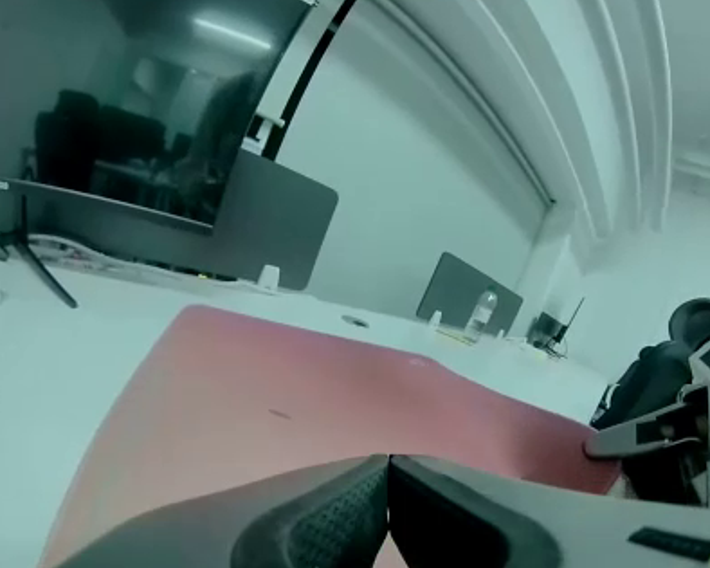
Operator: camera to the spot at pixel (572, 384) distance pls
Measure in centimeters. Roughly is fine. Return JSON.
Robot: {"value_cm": 80}
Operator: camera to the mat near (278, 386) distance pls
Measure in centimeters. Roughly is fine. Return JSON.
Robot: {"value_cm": 26}
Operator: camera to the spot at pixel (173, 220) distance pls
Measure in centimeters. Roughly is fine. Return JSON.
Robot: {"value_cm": 33}
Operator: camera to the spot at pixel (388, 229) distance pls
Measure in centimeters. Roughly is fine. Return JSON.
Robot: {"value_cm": 105}
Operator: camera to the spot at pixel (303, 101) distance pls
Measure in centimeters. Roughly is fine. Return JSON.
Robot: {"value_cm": 76}
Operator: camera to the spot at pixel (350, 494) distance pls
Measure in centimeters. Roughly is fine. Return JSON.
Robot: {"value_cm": 7}
